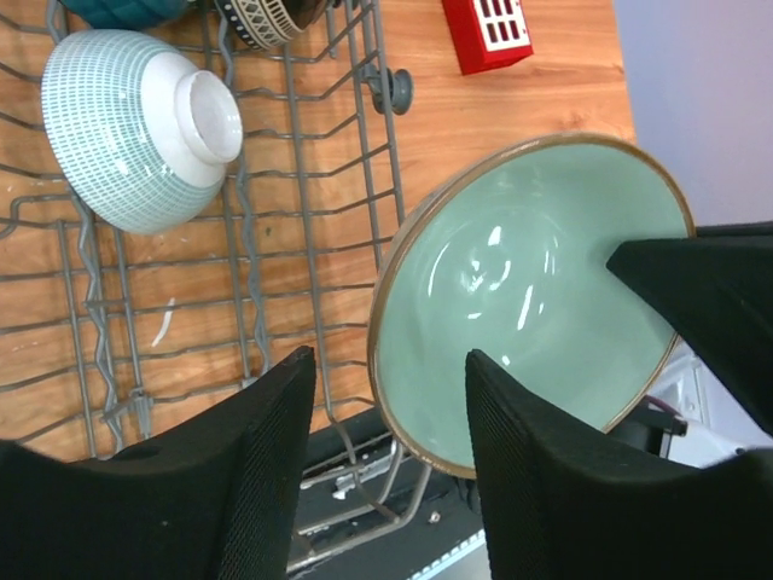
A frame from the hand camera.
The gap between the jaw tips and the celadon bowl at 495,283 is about 2.6 inches.
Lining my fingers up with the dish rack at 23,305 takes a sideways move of 8.5 inches left.
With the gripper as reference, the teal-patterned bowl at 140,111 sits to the left.
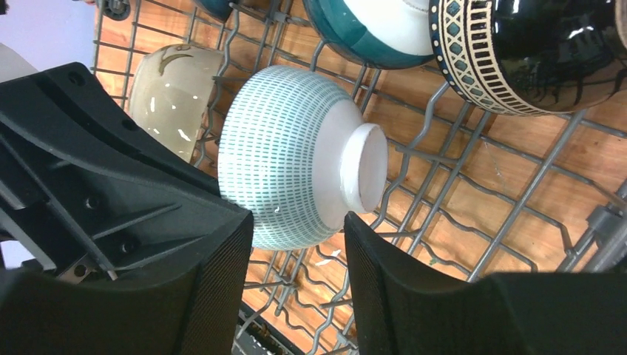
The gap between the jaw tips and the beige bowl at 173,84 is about 7.3 inches.
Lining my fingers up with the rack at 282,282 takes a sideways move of 0.9 inches left.
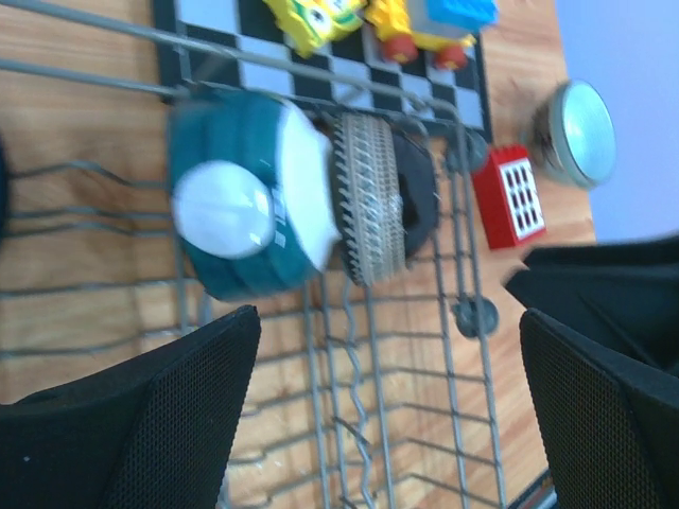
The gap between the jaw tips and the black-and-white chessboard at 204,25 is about 9.3 inches.
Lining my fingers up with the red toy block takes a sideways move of 4.3 inches right.
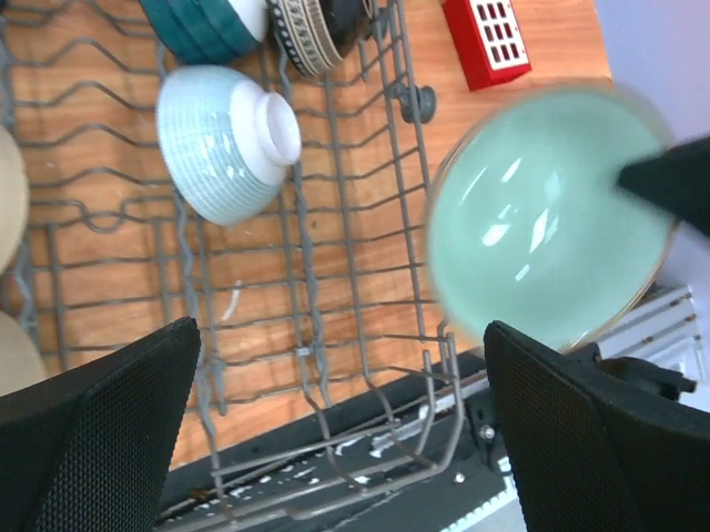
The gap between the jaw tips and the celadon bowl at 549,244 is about 4.9 inches.
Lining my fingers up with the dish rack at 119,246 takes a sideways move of 6.5 inches left.
